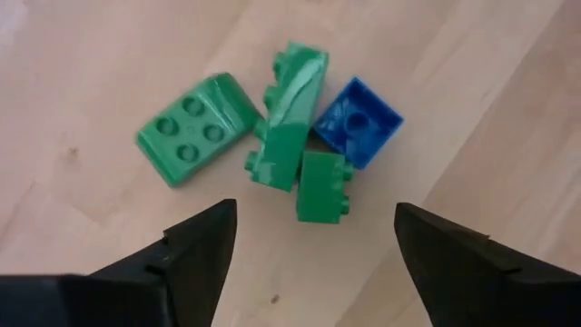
If the arm on the image's left takes whichever of the two is further left, which does it take, the blue block seen at <359, 122> or the green block seen at <204, 122>?
Answer: the green block
If you swept your eyes down from the top edge of the picture, which of the green block seen at <204, 122> or the green slope brick seen at <300, 67> would you come to first?
Answer: the green slope brick
Panning a tight window horizontally from the green slope brick seen at <300, 67> toward the green block seen at <204, 122>: is that a pan to the left or right?
Answer: left
With y pointing up, when moving the mouse from the green slope brick seen at <300, 67> to the green block seen at <204, 122>, is the vertical offset negative or positive?
Answer: negative
